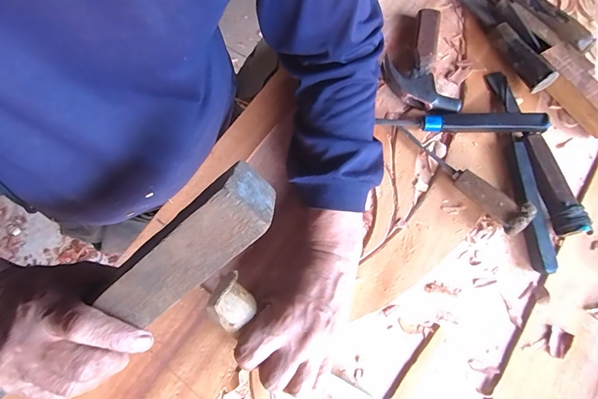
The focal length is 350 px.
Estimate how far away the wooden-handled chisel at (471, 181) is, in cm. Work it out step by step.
Endpoints: (399, 130), (535, 213)
Physical span ≈ 18.7 cm
Apparent span = √((535 − 399)² + (213 − 130)²) = 159 px
Depth = focal length × physical span ÷ apparent span = 350 × 18.7 ÷ 159 = 41.2 cm
